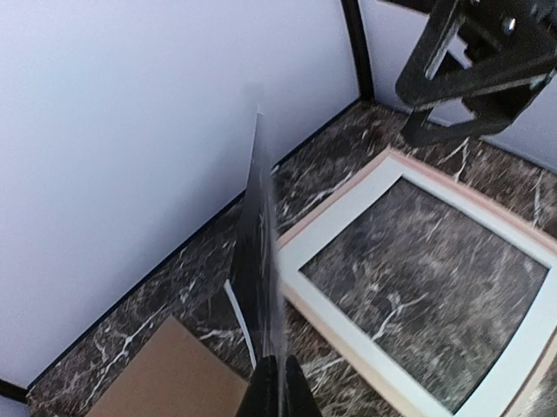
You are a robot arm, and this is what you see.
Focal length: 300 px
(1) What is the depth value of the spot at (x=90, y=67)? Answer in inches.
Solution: 13.8
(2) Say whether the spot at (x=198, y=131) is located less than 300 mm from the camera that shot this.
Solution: nope
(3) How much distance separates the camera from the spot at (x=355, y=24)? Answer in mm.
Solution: 609
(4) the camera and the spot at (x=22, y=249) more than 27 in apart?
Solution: nope
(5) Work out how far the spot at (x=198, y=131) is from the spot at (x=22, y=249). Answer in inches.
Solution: 15.2
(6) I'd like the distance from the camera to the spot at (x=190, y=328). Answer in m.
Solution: 0.447
